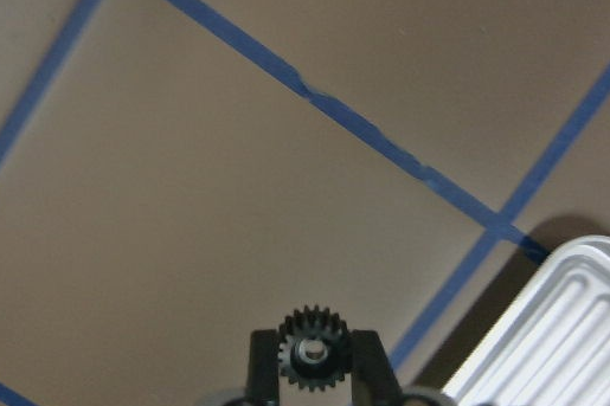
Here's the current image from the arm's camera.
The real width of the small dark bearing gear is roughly 1.9 cm.
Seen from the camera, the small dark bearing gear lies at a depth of 15.2 cm.
